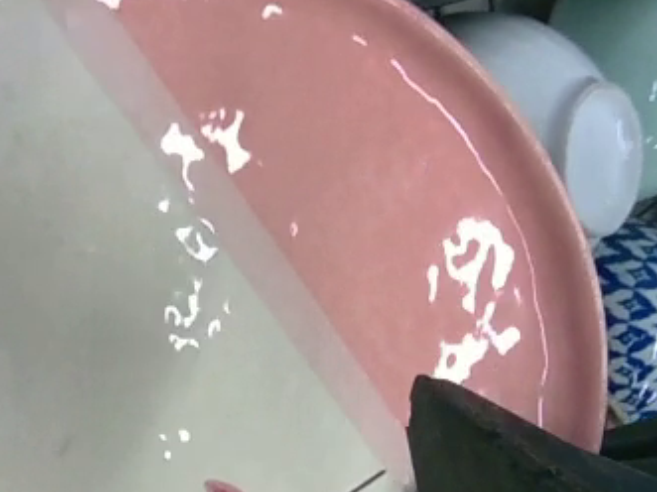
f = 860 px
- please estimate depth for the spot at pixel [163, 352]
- Around 18.9 centimetres.
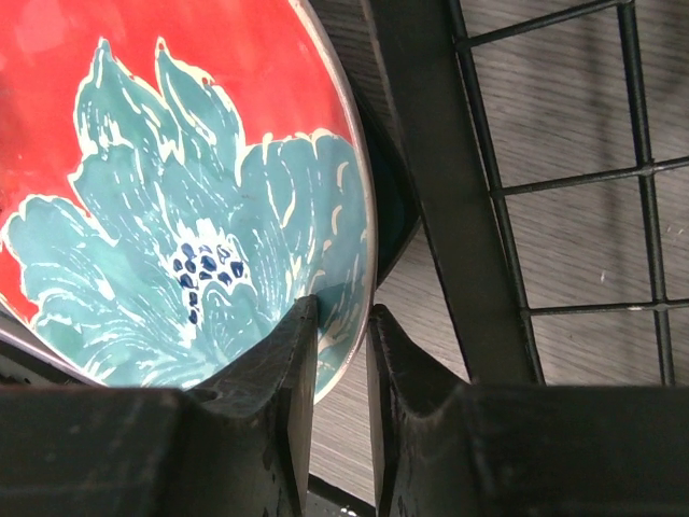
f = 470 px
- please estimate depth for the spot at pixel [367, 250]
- Around 12.3 centimetres.
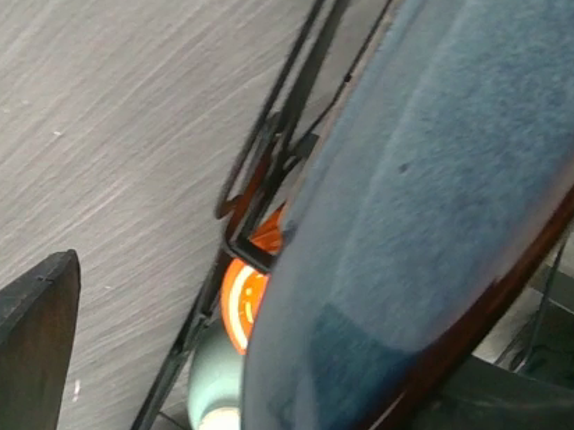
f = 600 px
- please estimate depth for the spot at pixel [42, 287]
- Around 11.2 centimetres.
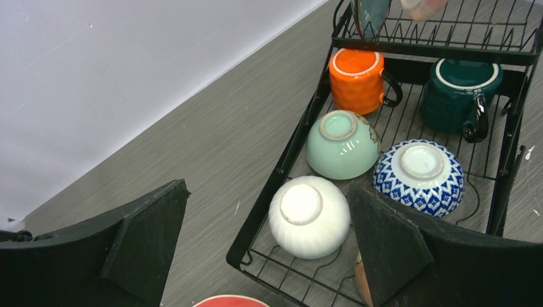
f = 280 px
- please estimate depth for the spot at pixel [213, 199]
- Around 51.0 centimetres.
